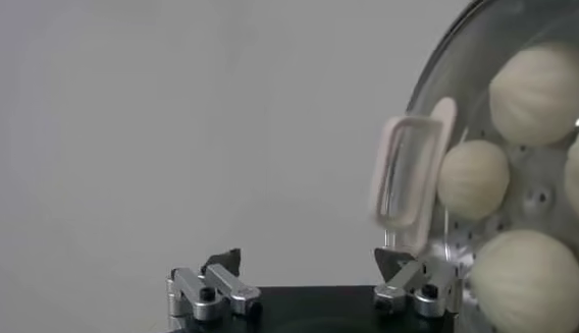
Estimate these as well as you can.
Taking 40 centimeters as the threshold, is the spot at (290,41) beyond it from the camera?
yep
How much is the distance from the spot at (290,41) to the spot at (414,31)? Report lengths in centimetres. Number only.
20.4
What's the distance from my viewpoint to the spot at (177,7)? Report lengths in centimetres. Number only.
55.6
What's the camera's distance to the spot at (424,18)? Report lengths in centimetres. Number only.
55.5
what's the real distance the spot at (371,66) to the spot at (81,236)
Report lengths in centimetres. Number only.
57.0
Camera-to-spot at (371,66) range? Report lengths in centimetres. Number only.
55.5
